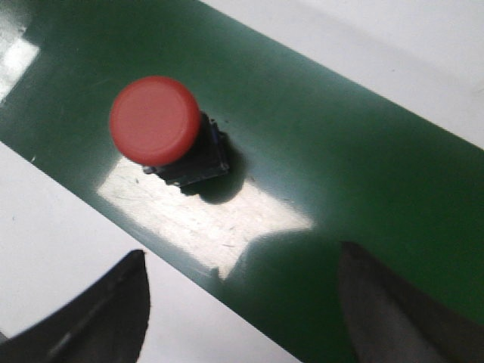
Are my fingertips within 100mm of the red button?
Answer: yep
